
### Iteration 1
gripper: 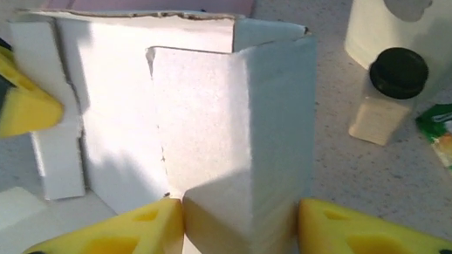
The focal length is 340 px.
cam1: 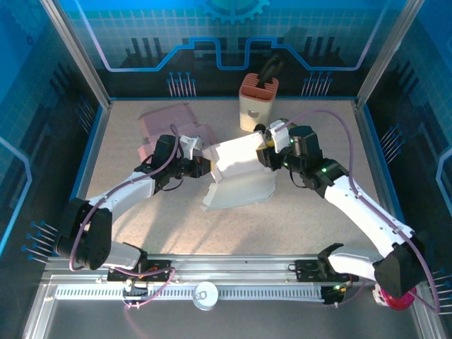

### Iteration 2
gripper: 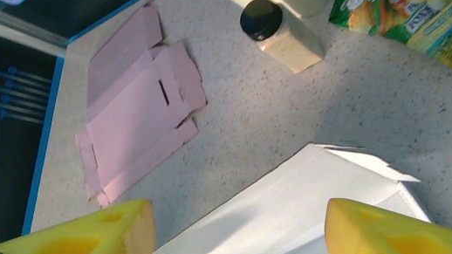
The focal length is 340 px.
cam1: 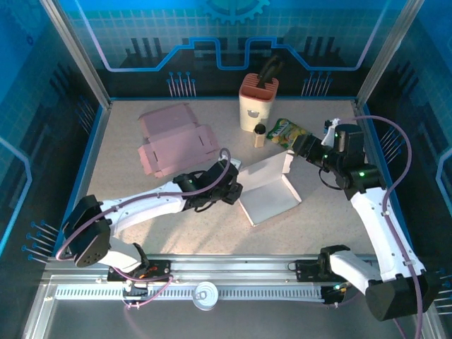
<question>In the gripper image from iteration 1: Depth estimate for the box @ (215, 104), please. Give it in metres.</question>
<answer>The box @ (215, 104) appears at a camera distance of 0.08 meters.</answer>
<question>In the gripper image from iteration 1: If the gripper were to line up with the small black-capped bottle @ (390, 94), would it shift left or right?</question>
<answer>To bring the tool in line with the small black-capped bottle @ (390, 94), nudge it right.</answer>
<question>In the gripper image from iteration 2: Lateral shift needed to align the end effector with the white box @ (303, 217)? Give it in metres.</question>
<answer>For the fingers to line up with the white box @ (303, 217), the hand should shift 0.05 meters right.</answer>
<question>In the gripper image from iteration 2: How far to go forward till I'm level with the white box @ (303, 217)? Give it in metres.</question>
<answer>The fingertips would draw even with the white box @ (303, 217) after a forward move of 0.14 meters.</answer>
